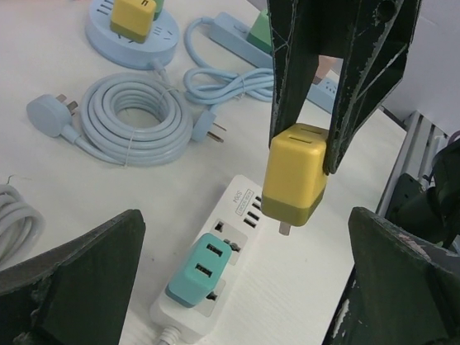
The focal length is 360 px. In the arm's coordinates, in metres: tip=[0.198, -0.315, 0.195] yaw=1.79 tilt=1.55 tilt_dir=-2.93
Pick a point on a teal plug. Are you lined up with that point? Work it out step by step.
Teal plug: pixel (192, 283)
Where the gripper would land if it went straight down: (158, 320)
Gap right in the picture ≈ 0.009 m
Gap up in the picture ≈ 0.011 m
Picture right, in the arm's axes = (cos(yaw), sin(yaw)) = (cos(1.79), sin(1.79)) = (-0.217, 0.976)
Picture up, in the arm's axes = (-sin(yaw), cos(yaw)) = (-0.976, -0.217)
Move = gap right · picture right + gap up · picture up = 0.009 · (-0.217, 0.976) + 0.011 · (-0.976, -0.217) = (-0.013, 0.006) m
Target = tip + move = (0.198, -0.315) + (-0.013, 0.006) = (0.185, -0.309) m
Distance to move = √((-0.013)² + 0.006²) = 0.014 m
Lined up (within 0.02 m)? 0.014 < 0.02, so yes
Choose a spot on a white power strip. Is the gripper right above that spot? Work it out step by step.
White power strip: pixel (234, 223)
Where the gripper would land if it went straight down: (158, 320)
Gap right in the picture ≈ 0.054 m
Gap up in the picture ≈ 0.090 m
Picture right, in the arm's axes = (cos(yaw), sin(yaw)) = (cos(1.79), sin(1.79)) = (-0.217, 0.976)
Picture up, in the arm's axes = (-sin(yaw), cos(yaw)) = (-0.976, -0.217)
Move = gap right · picture right + gap up · picture up = 0.054 · (-0.217, 0.976) + 0.090 · (-0.976, -0.217) = (-0.100, 0.033) m
Target = tip + move = (0.198, -0.315) + (-0.100, 0.033) = (0.098, -0.282) m
Distance to move = √((-0.100)² + 0.033²) = 0.105 m
Lined up (within 0.02 m)? 0.105 ≥ 0.02, so no
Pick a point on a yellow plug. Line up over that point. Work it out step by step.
Yellow plug: pixel (135, 7)
Where the gripper would land if it went straight down: (158, 320)
Gap right in the picture ≈ -0.085 m
Gap up in the picture ≈ 0.296 m
Picture right, in the arm's axes = (cos(yaw), sin(yaw)) = (cos(1.79), sin(1.79)) = (-0.217, 0.976)
Picture up, in the arm's axes = (-sin(yaw), cos(yaw)) = (-0.976, -0.217)
Move = gap right · picture right + gap up · picture up = -0.085 · (-0.217, 0.976) + 0.296 · (-0.976, -0.217) = (-0.270, -0.147) m
Target = tip + move = (0.198, -0.315) + (-0.270, -0.147) = (-0.072, -0.462) m
Distance to move = √((-0.270)² + (-0.147)²) = 0.307 m
Lined up before the move (within 0.02 m)? 0.307 ≥ 0.02, so no
